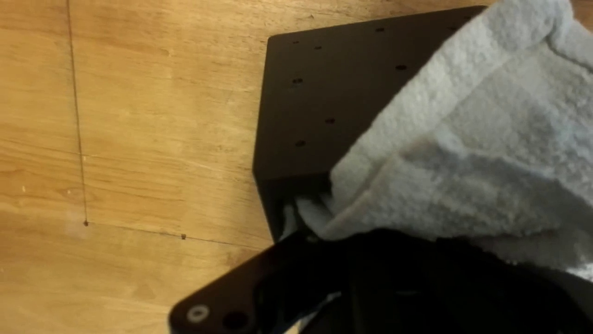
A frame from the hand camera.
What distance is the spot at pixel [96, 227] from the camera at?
30.1 cm.
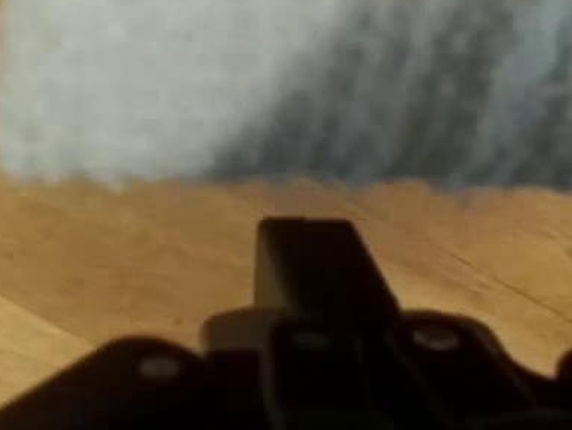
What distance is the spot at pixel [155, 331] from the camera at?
31.1 cm.
